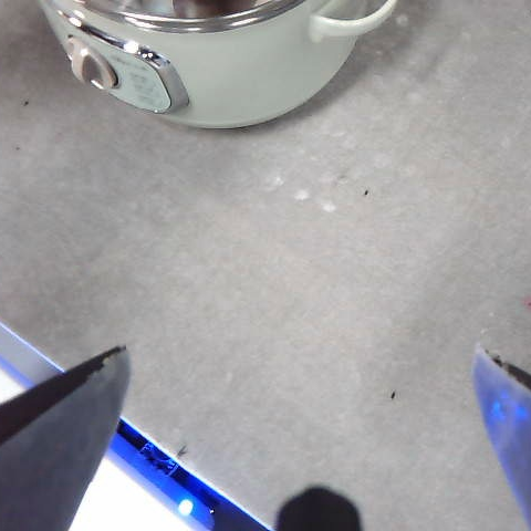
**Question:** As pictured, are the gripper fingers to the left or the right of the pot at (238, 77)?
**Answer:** Right.

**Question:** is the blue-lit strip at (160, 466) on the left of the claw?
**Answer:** Yes.

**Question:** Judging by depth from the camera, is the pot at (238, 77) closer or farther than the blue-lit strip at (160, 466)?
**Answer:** Farther.

